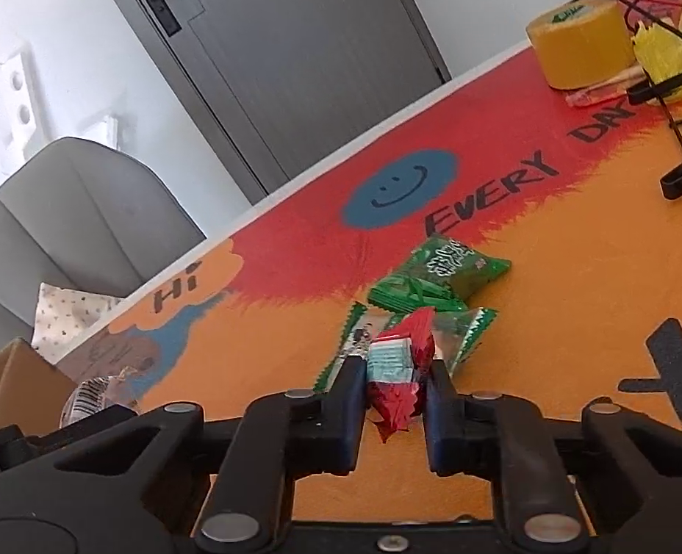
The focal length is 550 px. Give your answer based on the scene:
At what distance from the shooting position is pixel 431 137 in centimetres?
42.6

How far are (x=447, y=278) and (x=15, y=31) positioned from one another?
1820mm

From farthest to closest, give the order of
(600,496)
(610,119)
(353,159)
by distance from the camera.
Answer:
(353,159)
(610,119)
(600,496)

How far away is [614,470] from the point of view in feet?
0.23

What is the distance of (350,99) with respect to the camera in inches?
72.48

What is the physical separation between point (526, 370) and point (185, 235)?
30.21 inches

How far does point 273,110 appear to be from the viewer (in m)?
1.79

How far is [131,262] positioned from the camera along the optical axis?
0.91 m

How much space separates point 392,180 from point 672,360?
0.26 metres

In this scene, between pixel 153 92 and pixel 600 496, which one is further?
pixel 153 92

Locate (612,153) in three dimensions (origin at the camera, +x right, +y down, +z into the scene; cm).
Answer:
(15.9, -7.1, 28.8)

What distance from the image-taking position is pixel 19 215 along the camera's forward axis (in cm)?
84.4

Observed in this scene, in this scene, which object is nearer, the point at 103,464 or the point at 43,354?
the point at 103,464

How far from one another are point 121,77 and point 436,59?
43.24 inches

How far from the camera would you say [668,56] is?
0.28m

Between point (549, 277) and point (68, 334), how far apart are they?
781 millimetres

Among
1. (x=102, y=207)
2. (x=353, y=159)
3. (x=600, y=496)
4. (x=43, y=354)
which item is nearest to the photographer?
(x=600, y=496)

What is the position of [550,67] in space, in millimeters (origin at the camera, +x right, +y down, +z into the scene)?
(155, -156, 369)

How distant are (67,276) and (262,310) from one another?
65.9 cm

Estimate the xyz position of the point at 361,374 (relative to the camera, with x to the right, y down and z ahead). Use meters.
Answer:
(0.005, 0.022, 0.124)

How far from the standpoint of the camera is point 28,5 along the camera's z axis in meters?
1.41

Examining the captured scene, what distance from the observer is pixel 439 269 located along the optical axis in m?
0.25
